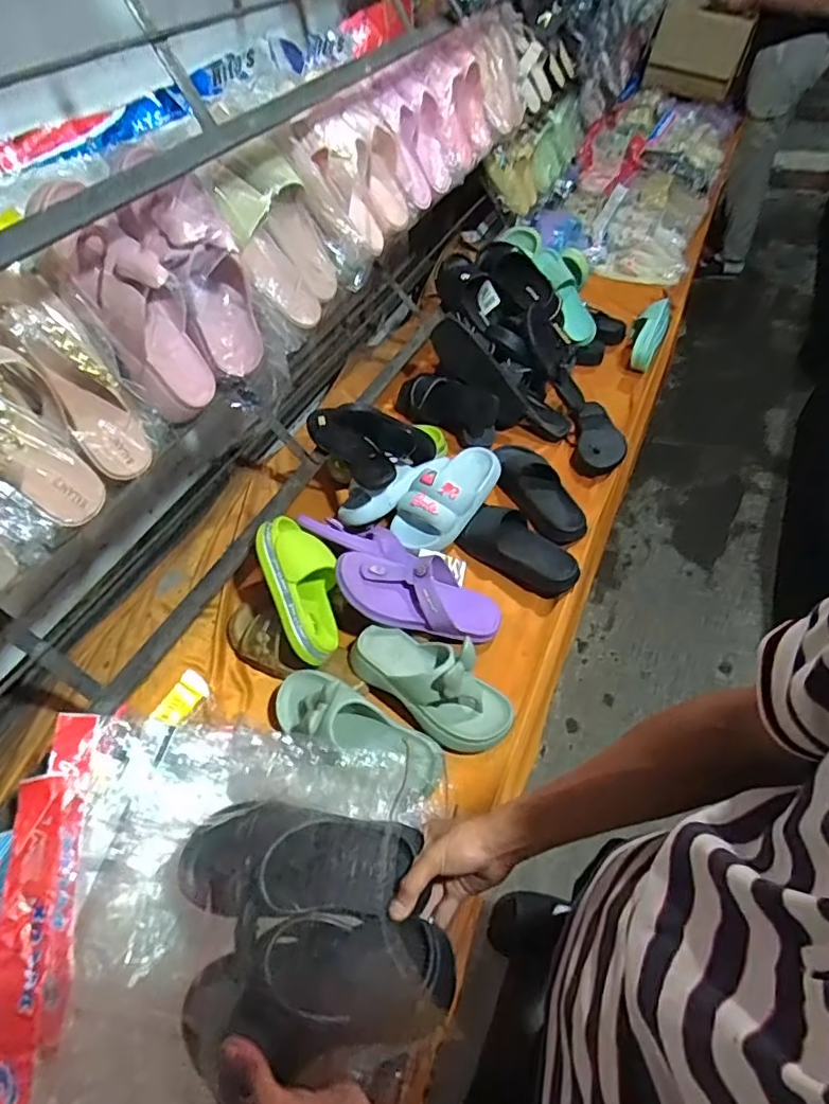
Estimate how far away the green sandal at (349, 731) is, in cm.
76.5
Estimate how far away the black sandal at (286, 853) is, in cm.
56.0
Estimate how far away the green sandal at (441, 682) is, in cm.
82.0
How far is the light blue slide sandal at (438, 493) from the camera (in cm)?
103.3
